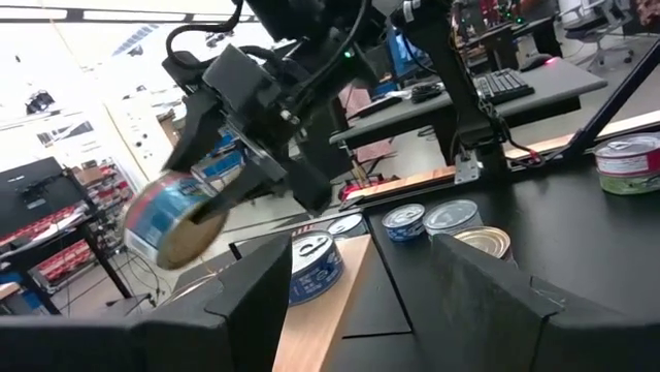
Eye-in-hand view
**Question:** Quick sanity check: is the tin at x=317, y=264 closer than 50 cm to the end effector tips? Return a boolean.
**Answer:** True

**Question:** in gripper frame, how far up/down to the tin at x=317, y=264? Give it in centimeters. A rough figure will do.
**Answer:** 11 cm down

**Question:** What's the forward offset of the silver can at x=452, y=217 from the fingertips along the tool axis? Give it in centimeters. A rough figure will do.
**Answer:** 37 cm

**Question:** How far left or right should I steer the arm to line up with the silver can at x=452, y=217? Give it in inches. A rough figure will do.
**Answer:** 7 in right

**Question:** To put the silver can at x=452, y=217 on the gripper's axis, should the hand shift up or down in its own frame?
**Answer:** Down

